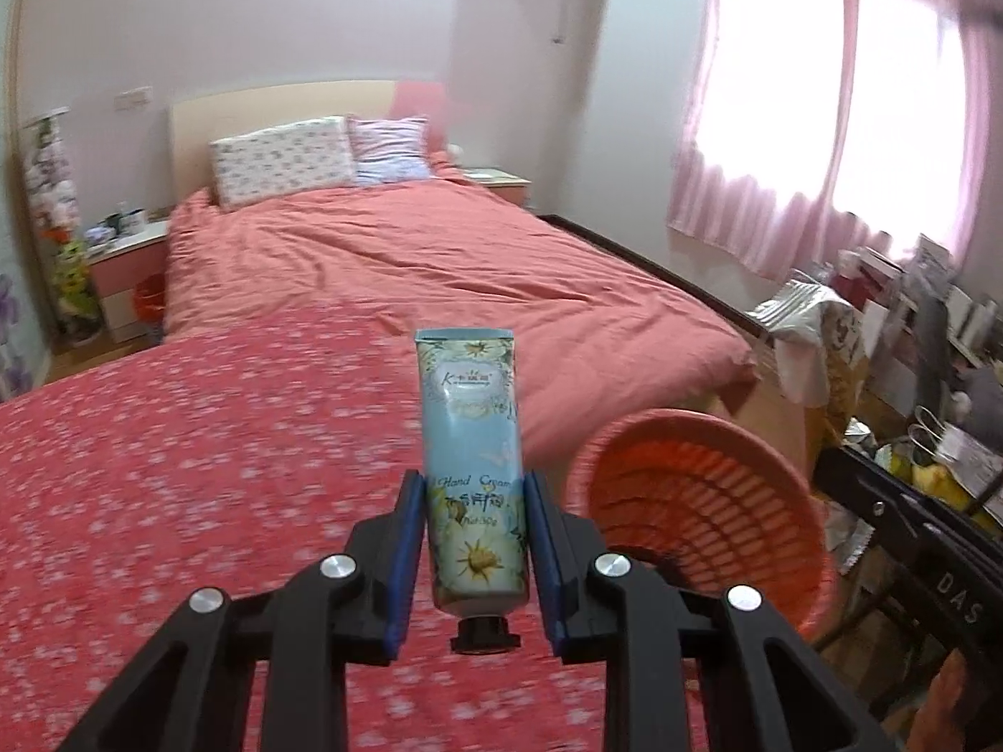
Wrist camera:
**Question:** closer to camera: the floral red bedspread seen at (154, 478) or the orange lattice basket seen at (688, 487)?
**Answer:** The floral red bedspread is closer to the camera.

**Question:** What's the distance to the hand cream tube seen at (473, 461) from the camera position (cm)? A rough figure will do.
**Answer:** Close to 12 cm.

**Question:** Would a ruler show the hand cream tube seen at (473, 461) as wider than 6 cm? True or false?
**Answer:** False

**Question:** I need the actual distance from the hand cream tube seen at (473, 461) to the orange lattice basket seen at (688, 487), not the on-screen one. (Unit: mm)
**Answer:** Straight line: 424 mm.

